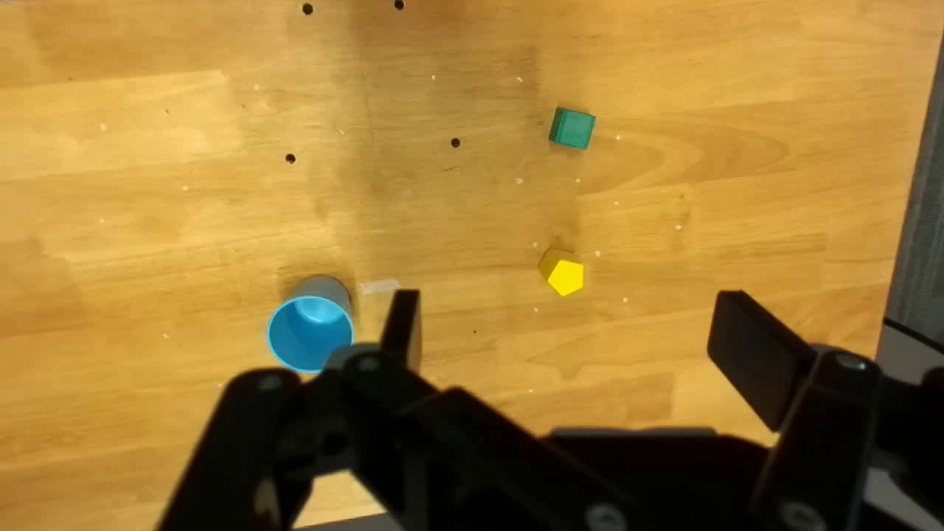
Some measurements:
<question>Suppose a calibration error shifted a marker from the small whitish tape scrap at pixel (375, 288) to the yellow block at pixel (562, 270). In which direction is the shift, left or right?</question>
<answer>right</answer>
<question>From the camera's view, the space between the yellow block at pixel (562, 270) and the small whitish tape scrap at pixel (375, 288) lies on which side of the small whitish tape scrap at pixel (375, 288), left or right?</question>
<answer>right</answer>
